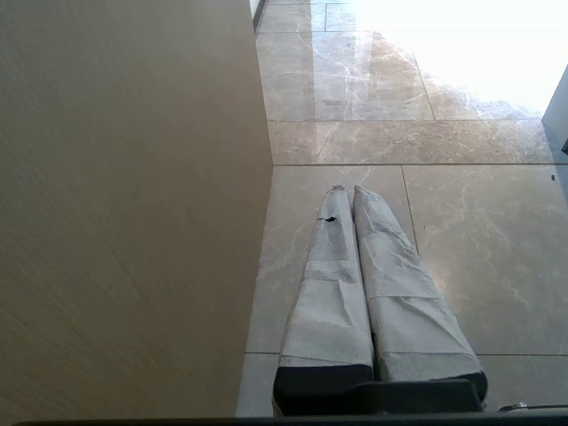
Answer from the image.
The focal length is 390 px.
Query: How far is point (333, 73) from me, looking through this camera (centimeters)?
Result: It's about 162.7 centimetres away.
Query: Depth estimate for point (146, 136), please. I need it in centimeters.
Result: The depth is 40.9 centimetres.
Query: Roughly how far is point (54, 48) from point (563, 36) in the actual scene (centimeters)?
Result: The distance is about 221.3 centimetres.
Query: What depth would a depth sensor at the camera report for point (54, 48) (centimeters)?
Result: Approximately 28.1 centimetres.
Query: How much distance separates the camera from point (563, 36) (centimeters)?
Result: Point (563, 36) sits about 173.5 centimetres away.
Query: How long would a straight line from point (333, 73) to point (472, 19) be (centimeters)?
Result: Estimated: 92.8 centimetres.
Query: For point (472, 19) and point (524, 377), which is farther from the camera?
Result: I'd go with point (472, 19).
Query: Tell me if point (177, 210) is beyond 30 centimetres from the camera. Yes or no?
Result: Yes
